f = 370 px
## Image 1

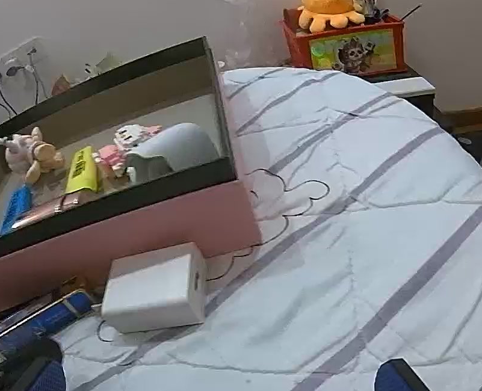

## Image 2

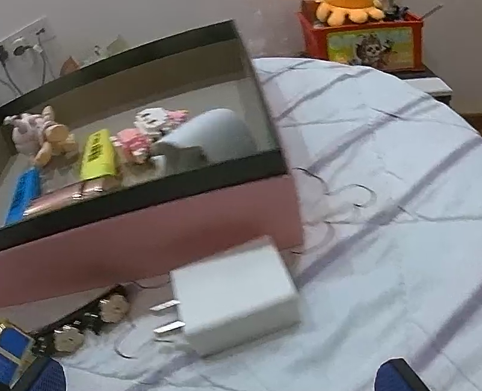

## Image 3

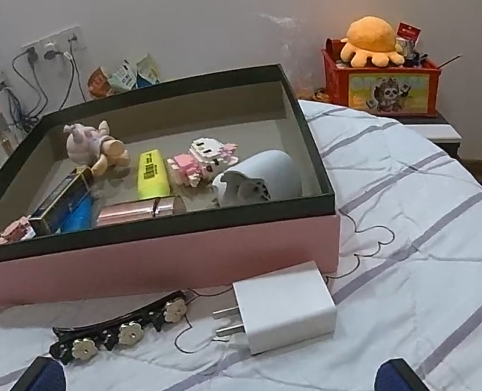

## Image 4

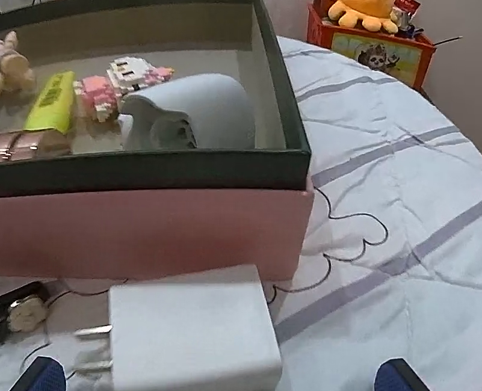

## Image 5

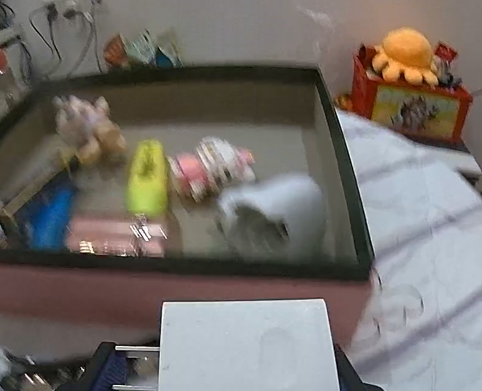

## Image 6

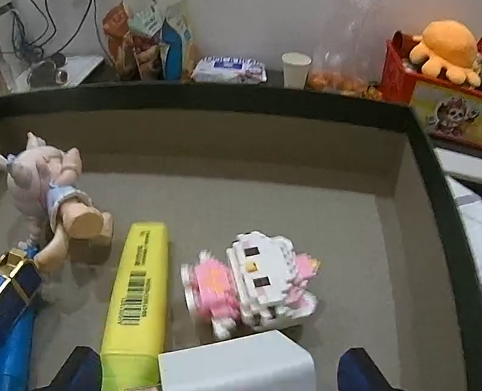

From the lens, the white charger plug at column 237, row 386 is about 10.4cm away.
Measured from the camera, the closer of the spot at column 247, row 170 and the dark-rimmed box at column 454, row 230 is the dark-rimmed box at column 454, row 230.
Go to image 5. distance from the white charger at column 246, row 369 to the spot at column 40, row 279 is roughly 12.3cm
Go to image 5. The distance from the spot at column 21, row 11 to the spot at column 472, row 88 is 158.6cm.
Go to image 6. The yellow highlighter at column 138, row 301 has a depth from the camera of 15.1cm.
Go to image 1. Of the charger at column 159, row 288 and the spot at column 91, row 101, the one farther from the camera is the spot at column 91, row 101.
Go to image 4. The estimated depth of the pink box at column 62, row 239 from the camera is 12.0cm.
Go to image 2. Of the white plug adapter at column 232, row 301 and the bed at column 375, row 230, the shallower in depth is the white plug adapter.
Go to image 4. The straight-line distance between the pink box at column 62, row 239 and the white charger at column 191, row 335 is 5.8cm.
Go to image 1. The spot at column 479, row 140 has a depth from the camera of 129.1cm.
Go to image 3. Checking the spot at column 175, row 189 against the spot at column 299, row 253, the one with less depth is the spot at column 299, row 253.
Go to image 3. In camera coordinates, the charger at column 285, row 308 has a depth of 18.7cm.
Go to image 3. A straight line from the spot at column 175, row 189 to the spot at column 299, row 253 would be 14.4cm long.
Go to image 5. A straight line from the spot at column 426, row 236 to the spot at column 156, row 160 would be 20.4cm long.
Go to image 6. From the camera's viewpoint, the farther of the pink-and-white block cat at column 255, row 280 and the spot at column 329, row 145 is the spot at column 329, row 145.
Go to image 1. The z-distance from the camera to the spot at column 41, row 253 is 19.4cm.
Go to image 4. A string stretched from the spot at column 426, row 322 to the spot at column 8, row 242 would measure 16.3cm.
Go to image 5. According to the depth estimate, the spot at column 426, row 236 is 23.4cm from the camera.
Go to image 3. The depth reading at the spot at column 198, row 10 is 108.6cm.
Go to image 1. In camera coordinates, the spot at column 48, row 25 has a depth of 103.2cm.
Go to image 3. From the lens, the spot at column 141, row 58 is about 117.8cm away.
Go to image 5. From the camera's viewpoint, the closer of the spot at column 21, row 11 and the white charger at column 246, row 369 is the white charger at column 246, row 369.
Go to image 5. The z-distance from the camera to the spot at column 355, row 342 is 17.6cm.
